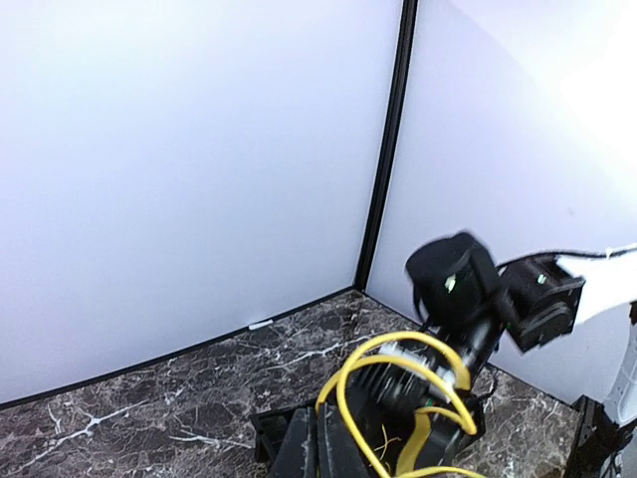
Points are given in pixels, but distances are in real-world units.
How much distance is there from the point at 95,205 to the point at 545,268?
1.944 feet

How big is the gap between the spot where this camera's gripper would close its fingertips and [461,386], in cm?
20.5

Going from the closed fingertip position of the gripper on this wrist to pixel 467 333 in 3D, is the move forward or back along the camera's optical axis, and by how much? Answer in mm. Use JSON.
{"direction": "forward", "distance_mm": 170}

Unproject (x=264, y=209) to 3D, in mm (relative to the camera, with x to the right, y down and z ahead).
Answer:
(-94, -63, 694)

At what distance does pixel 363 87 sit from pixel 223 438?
79.1 cm

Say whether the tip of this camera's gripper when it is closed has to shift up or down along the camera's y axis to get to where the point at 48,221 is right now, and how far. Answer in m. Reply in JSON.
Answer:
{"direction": "up", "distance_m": 0.082}

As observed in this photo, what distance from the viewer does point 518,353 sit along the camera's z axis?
71.6cm

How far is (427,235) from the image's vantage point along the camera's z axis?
2.862 ft

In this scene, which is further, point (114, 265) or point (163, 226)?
point (163, 226)

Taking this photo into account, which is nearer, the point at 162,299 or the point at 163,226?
the point at 163,226

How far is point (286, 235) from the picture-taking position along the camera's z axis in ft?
2.506

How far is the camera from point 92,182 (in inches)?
17.14

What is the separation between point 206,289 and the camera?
2.163 ft

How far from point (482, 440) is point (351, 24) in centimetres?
89.5

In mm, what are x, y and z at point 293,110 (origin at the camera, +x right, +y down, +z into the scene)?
(-34, -260, 650)

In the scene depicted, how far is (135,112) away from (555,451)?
0.943 m

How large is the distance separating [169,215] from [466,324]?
48.3 centimetres

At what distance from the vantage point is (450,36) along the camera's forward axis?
70.5 cm

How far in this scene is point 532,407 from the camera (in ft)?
1.846

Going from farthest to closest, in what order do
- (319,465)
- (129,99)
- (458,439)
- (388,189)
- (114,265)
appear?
(388,189), (114,265), (129,99), (458,439), (319,465)

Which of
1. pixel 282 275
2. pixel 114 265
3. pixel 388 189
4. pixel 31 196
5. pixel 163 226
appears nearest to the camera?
pixel 31 196

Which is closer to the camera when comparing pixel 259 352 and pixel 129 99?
pixel 129 99

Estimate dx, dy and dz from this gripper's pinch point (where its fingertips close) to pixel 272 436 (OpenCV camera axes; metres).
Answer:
(-0.059, 0.240, 0.362)

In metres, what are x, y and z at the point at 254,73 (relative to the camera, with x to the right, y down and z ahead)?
(-0.100, -0.300, 0.559)

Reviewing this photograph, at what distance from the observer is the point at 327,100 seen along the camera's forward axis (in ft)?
2.314

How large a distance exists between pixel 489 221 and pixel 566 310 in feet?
1.800

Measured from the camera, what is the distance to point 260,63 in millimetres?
560
